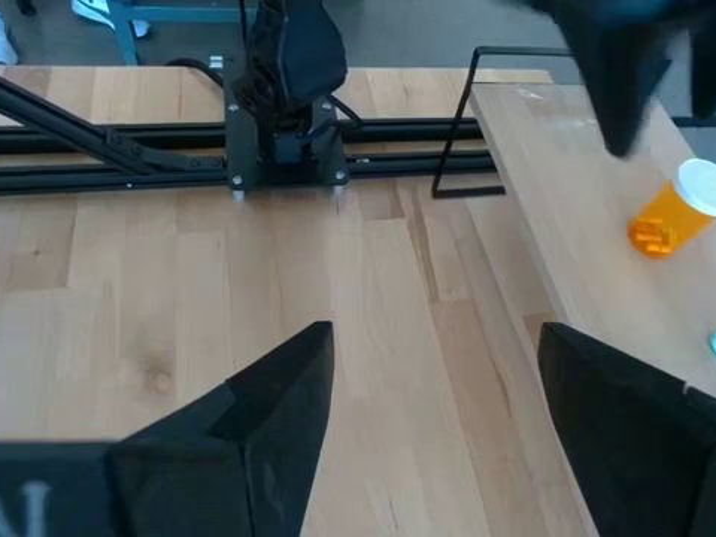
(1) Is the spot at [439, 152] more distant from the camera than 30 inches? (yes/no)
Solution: No
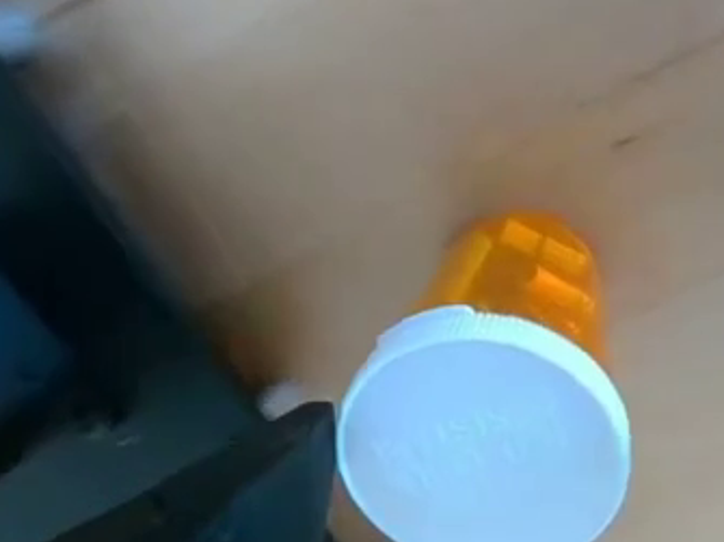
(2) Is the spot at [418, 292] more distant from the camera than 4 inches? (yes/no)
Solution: Yes
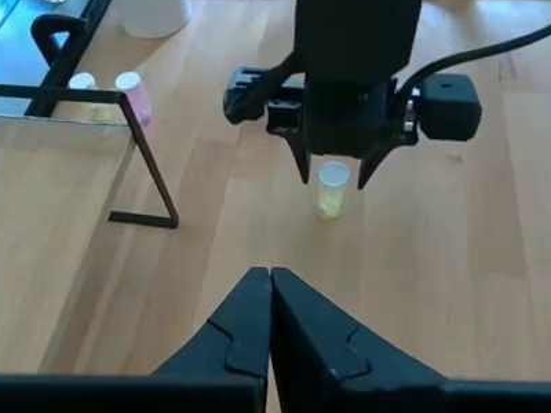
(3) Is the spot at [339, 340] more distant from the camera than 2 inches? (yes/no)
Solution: Yes
